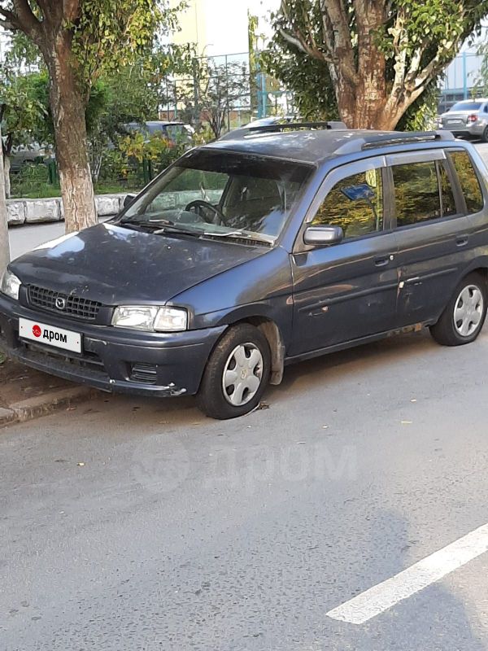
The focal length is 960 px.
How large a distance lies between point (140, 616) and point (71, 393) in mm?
2888

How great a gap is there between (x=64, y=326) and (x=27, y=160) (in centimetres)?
1264

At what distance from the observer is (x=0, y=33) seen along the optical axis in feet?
42.0

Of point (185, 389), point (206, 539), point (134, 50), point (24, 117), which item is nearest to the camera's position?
point (206, 539)

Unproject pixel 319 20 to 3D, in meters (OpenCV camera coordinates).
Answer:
(0.92, -3.73, 11.73)

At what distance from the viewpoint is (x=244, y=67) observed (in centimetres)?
2208

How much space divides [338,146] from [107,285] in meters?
2.20

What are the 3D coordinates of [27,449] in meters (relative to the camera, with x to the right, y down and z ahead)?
(-1.26, 0.72, 5.55)

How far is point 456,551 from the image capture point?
13.9 ft

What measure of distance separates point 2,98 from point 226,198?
9.65 meters

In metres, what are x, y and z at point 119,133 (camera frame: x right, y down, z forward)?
(-2.41, -3.69, 18.47)

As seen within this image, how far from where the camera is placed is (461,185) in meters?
7.83

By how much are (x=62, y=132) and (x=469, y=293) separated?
4015 millimetres

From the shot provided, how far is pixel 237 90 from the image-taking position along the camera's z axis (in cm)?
2150

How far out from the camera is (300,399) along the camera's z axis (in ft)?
21.4

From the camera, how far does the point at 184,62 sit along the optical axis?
61.3 feet

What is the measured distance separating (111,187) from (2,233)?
10191 mm

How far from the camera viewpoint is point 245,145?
7.25 m

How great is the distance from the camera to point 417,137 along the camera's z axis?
7.64m

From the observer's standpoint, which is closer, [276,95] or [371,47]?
[371,47]

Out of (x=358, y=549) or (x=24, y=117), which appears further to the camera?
(x=24, y=117)

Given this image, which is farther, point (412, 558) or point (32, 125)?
point (32, 125)

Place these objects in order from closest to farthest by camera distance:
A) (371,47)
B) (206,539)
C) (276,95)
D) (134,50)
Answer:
(206,539), (134,50), (371,47), (276,95)
